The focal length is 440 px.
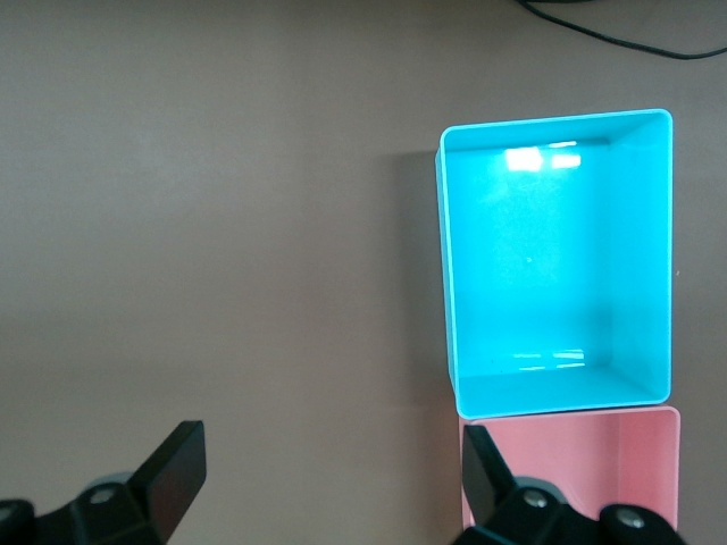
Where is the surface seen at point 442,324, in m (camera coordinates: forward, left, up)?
(0.578, -0.100, -0.066)

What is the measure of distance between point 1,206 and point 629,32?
819 millimetres

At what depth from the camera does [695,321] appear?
576 mm

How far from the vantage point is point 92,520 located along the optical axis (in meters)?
0.097

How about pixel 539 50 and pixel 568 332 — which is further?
pixel 568 332

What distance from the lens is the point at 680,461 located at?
1.970 feet

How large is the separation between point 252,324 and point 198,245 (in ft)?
0.405

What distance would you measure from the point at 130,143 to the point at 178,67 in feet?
0.371

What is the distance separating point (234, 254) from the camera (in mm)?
568

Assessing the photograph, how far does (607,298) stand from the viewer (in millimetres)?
574

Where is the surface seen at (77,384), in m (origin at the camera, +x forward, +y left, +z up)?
(0.590, 0.391, -0.149)

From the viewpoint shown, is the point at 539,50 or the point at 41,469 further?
the point at 41,469

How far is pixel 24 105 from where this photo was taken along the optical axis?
54.5cm

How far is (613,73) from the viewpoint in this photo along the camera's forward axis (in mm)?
537

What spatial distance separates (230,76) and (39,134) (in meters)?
0.254

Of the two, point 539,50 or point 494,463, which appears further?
point 539,50

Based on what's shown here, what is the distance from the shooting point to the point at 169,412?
0.595 metres
